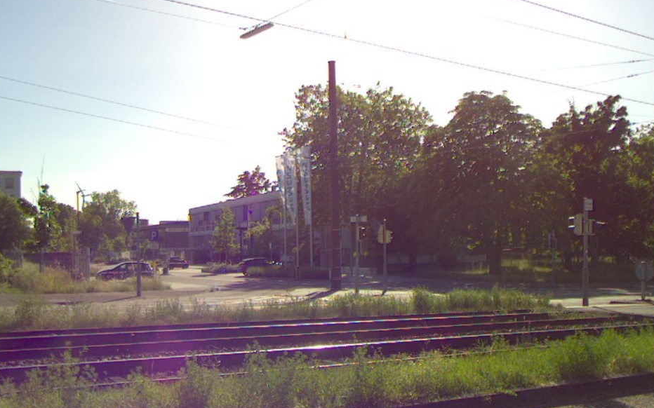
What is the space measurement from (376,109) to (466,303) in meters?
46.0

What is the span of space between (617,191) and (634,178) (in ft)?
8.10

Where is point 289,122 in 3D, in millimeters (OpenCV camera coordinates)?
(-3707, -7378, 66113)

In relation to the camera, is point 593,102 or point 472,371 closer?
point 472,371

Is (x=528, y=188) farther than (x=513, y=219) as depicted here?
Yes

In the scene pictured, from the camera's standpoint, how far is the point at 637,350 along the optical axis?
874 cm

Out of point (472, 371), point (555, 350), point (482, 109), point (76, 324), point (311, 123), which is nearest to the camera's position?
point (472, 371)

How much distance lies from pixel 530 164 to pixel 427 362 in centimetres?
4400

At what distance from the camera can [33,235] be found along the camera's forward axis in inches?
1198

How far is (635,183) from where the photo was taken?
50.0m

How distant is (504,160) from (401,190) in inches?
466

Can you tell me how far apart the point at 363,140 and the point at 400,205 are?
9.30m

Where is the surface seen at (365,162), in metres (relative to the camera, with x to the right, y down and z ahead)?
(3.31, -3.54, 64.47)

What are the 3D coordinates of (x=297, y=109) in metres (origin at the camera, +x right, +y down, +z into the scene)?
(-2.95, -8.61, 66.66)

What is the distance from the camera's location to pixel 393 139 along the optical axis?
62.5 m

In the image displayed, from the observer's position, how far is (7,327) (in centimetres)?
1111

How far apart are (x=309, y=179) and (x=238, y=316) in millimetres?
50254

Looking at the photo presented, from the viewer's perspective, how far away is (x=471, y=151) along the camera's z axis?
48253 mm

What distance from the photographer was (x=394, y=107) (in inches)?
2502

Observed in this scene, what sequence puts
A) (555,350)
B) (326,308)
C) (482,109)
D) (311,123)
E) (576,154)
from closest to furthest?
1. (555,350)
2. (326,308)
3. (576,154)
4. (482,109)
5. (311,123)

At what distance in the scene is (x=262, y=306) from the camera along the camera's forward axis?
14954 mm

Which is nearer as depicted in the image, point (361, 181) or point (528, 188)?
point (528, 188)

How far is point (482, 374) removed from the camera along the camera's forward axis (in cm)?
718
